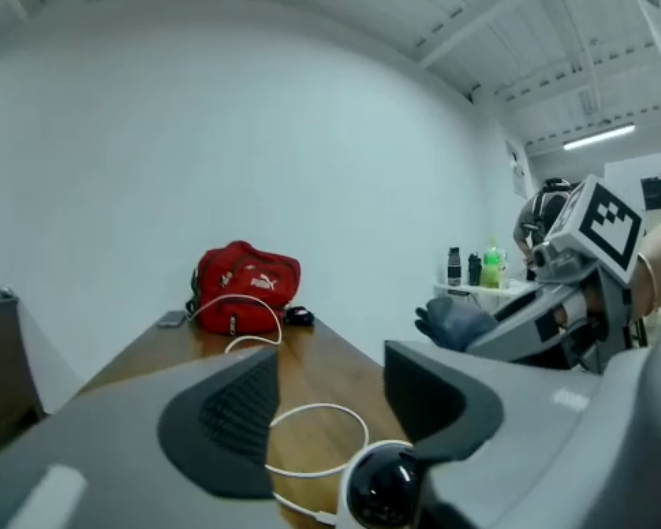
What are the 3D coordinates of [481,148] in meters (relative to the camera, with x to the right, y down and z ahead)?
(1.650, -1.223, 1.751)

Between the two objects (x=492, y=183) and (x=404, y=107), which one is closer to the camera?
(x=404, y=107)

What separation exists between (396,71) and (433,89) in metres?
0.48

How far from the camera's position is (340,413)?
0.29 m

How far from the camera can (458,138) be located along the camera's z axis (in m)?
1.55

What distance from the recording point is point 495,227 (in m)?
1.76

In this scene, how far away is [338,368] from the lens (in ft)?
1.40

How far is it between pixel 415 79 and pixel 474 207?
1257 mm

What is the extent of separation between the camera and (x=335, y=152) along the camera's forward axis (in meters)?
1.02

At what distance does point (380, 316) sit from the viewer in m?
1.16

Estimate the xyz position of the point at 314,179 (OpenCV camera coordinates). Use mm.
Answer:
(-77, -422, 971)

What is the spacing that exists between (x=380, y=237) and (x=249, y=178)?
75.4 centimetres

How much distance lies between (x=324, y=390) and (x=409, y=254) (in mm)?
1067

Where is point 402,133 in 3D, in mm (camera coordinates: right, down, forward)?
(507, -903, 1233)

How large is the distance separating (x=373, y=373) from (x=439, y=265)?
3.952ft

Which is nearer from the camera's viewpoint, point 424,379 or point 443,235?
point 424,379

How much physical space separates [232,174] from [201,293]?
528 millimetres

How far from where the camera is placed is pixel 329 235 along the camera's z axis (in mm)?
1013

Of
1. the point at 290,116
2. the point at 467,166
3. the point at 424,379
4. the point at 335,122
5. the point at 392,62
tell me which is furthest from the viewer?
the point at 467,166

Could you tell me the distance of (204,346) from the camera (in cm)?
48.6

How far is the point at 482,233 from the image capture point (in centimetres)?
166.7

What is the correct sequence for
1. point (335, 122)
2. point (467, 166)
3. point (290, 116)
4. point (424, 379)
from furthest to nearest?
point (467, 166), point (335, 122), point (290, 116), point (424, 379)
